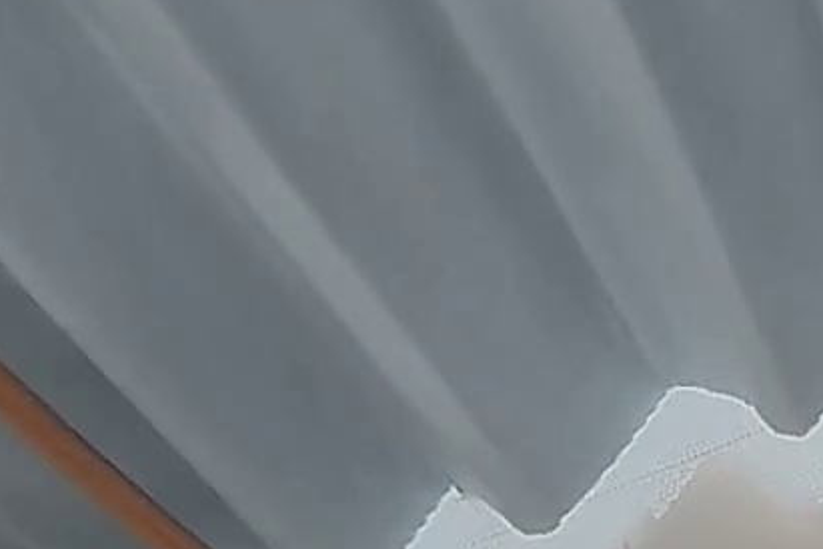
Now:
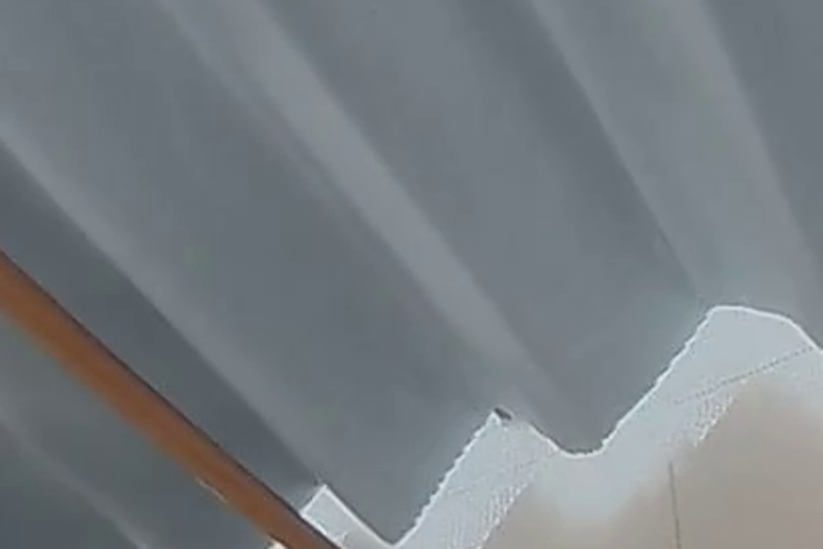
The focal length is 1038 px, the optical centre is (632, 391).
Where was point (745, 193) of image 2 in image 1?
[700, 278]
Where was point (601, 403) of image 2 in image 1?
[557, 484]
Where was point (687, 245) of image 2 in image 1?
[643, 326]
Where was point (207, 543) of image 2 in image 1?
out of view
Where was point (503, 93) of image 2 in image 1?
[461, 176]
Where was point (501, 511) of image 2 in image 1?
out of view
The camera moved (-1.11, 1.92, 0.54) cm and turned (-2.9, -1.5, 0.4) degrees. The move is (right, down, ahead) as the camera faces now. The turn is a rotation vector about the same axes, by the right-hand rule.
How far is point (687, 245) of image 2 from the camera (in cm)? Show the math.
Same point in image 1: (643, 326)
Lens distortion: small
With the camera's turn undone = (643, 326) rotated by (2.9, 1.5, -0.4) degrees = (670, 273)
Shift in y = 273 - 245 = 28 px
Pixels from centre = 273 - 391 = -118 px
Depth = (focal length * move down - pixels from centre * move ahead) / shift = (1038 * 1.92 - (-118) * 0.54) / 28 = (1992.96 - (-63.72)) / 28 = 2056.68 / 28 = 73.5 cm
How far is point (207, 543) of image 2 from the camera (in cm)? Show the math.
Same point in image 1: out of view, so can't triangulate
Estimated depth ~ 85.9 cm
